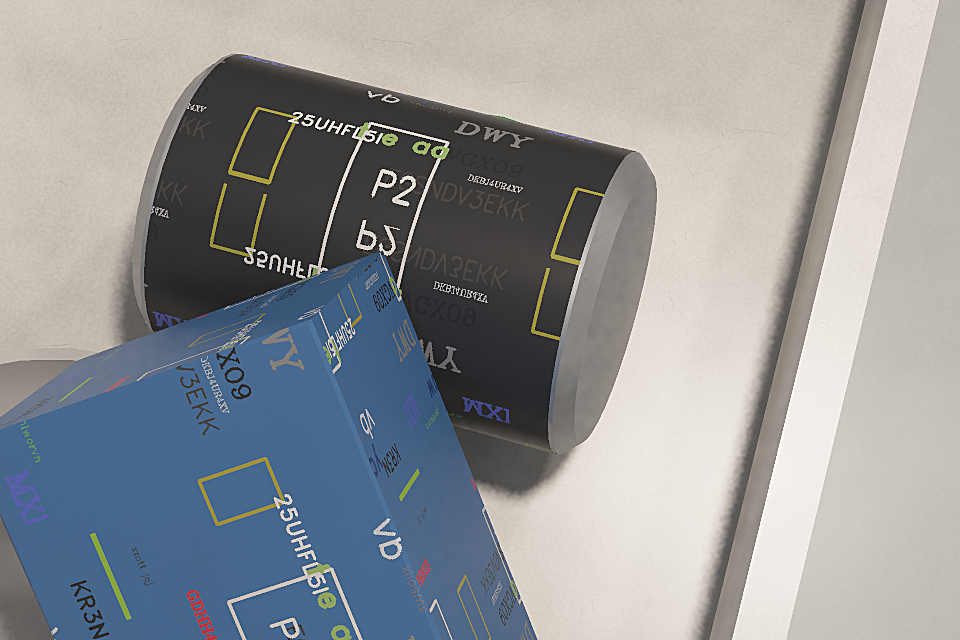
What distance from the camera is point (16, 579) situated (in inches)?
22.73

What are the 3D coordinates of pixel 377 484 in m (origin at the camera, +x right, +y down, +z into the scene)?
(-0.020, 0.032, 0.436)

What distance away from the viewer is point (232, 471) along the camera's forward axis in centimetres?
44.0

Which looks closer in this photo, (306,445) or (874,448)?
(306,445)

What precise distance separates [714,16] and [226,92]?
0.152 meters

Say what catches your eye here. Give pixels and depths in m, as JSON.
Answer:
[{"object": "can", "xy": [446, 214], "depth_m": 0.496}]

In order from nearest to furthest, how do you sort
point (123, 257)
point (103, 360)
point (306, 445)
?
point (306, 445)
point (103, 360)
point (123, 257)

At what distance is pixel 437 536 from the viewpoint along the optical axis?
46.2cm

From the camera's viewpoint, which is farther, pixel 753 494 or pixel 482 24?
pixel 482 24

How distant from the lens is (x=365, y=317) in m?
0.465

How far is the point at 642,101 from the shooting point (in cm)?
59.8

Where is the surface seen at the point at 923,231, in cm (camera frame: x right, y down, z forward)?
(11.9, -2.4, 59.4)

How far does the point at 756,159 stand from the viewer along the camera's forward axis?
1.952 ft

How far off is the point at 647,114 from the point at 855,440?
0.104 metres

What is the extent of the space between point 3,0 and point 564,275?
206mm

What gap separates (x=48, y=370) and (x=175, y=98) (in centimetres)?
8.9

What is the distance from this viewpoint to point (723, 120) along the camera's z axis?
23.50 inches

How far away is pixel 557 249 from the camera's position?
490 millimetres
